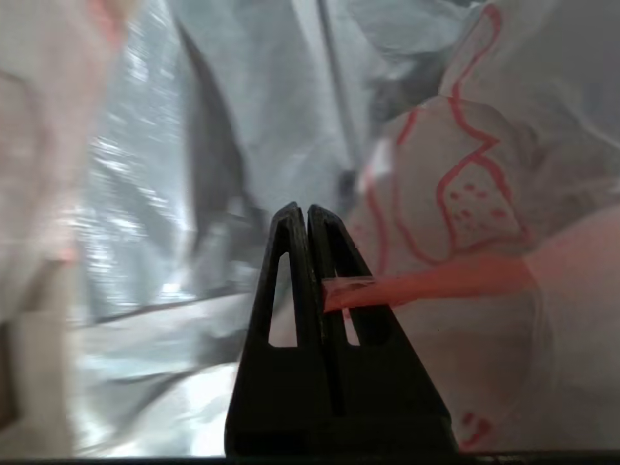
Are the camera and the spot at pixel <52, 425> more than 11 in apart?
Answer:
yep
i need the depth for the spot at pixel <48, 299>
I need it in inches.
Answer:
The distance from the camera to the spot at pixel <48, 299> comes out to 22.8 in.
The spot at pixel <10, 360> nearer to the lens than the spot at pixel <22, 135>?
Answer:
nope
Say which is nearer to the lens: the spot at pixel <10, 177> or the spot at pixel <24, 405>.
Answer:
Of the two, the spot at pixel <10, 177> and the spot at pixel <24, 405>, the one nearest the camera is the spot at pixel <10, 177>.
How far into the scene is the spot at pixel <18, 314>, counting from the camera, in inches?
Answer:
Relative to the camera, the spot at pixel <18, 314> sits at a depth of 23.7 in.
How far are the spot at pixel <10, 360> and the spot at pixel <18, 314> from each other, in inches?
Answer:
The vector from the spot at pixel <10, 360> to the spot at pixel <18, 314> has a length of 3.4 in.
